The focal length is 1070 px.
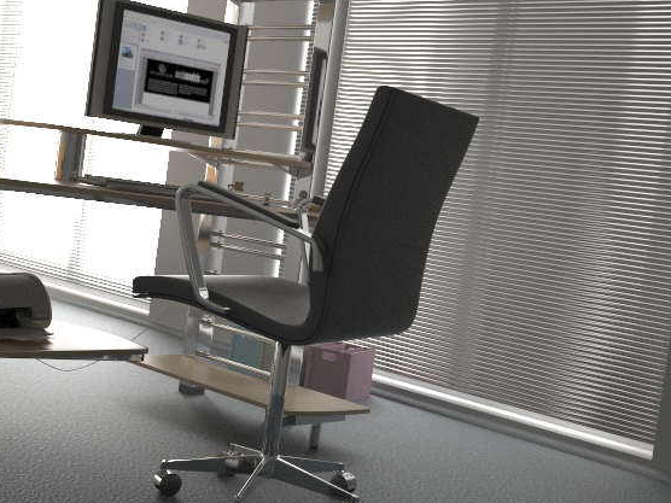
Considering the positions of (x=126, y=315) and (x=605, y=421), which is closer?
(x=605, y=421)

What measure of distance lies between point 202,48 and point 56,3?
3.44m

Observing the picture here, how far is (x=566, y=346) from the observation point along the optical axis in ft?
12.8

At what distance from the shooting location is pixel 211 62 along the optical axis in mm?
3501

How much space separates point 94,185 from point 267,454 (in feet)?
2.79

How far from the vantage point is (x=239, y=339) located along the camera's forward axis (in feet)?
14.8

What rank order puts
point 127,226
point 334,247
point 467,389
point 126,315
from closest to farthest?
1. point 334,247
2. point 467,389
3. point 126,315
4. point 127,226

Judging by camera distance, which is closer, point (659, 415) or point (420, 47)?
point (659, 415)

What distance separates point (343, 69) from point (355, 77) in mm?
84

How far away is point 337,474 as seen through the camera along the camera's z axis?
2.87 m

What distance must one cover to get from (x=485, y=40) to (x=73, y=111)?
9.31ft

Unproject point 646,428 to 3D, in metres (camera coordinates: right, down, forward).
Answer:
(1.08, 0.62, 3.68)

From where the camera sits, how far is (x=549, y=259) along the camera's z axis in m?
3.98

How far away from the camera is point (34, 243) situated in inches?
259

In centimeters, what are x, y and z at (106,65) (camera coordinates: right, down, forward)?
(-70, -57, 331)

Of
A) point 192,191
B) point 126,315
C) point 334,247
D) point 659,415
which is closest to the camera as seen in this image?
point 334,247

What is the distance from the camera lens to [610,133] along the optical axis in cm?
385

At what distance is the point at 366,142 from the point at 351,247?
0.24 meters

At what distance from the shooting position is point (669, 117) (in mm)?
3686

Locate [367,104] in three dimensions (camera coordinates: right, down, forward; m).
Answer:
(0.14, -0.64, 4.64)

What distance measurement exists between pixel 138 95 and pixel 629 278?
5.90 feet

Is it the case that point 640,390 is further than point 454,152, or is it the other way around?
point 640,390

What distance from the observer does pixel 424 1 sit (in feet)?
14.6
